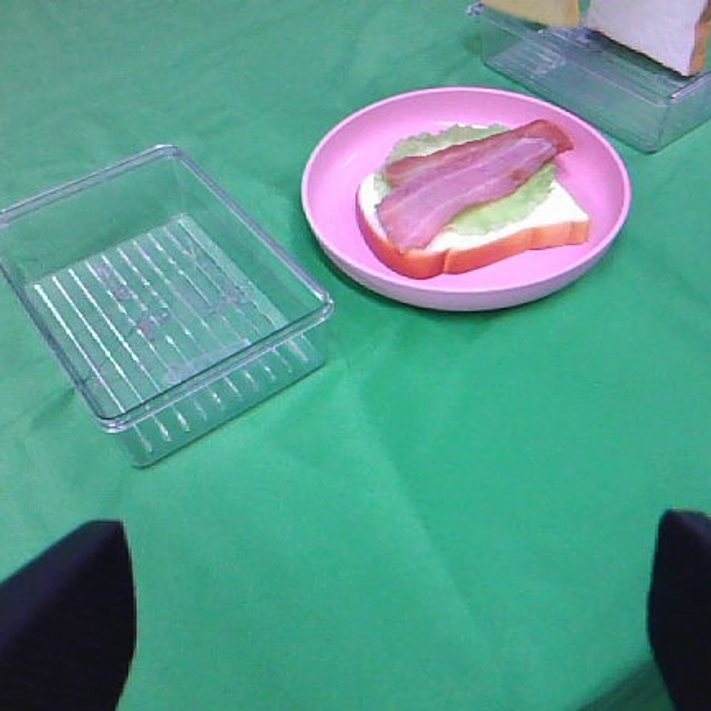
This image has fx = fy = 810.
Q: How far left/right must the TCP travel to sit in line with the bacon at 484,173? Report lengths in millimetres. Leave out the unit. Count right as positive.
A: 69
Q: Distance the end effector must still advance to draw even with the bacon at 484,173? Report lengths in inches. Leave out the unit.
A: 17.2
